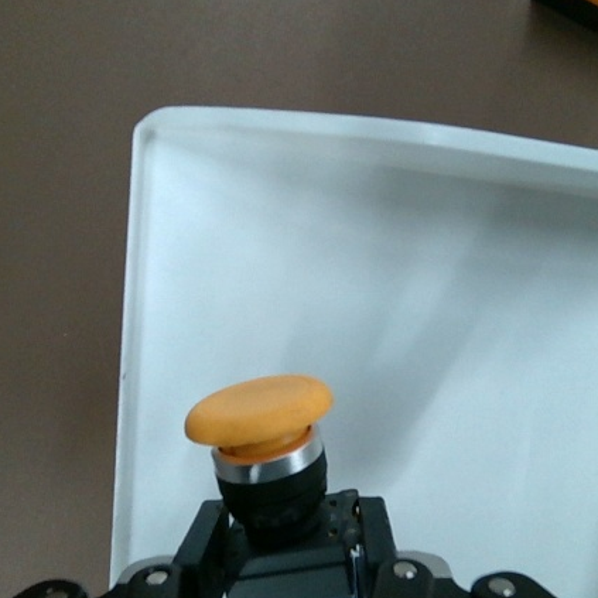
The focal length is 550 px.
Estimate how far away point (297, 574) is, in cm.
14.5
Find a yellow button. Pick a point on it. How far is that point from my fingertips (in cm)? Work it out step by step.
Where the fingertips would meet: at (292, 526), depth ≈ 16.4 cm
Yellow button: at (258, 417), depth ≈ 14.7 cm
Ahead = object depth - fingertip depth = 14.7 - 16.4 = -1.7 cm
Right of the fingertips ≈ -0.8 cm
Down from the fingertips ≈ -3.5 cm
Total distance = √(ahead² + right² + down²) = √((-1.7)² + (-0.8)² + (-3.5)²) = 4.0 cm
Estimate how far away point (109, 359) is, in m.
0.404
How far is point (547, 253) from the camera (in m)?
0.195
